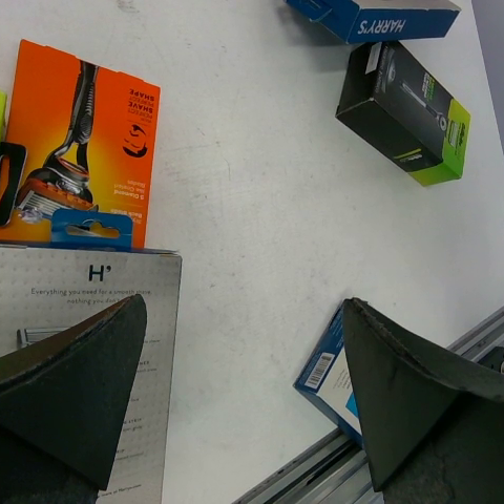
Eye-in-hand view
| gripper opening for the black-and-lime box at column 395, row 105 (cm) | 11.0 |
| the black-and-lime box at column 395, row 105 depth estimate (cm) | 45.3 |
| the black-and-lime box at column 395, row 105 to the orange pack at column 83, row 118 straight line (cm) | 32.6 |
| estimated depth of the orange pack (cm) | 29.3 |
